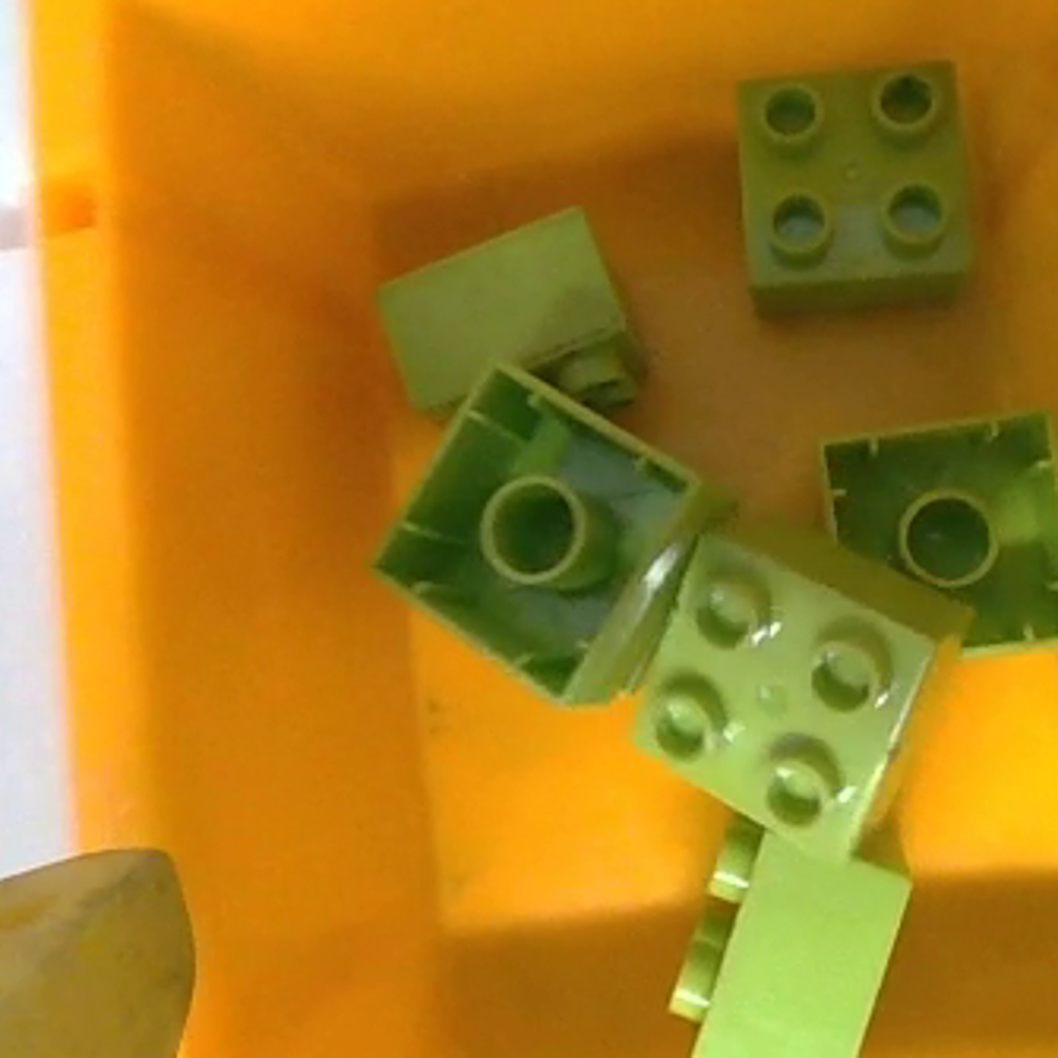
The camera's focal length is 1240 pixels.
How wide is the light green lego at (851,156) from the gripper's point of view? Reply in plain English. 3.1 cm, roughly.
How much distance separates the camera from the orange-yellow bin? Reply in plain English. Maybe 15.5 cm.
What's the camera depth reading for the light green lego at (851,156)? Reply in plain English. Roughly 17.4 cm from the viewpoint.
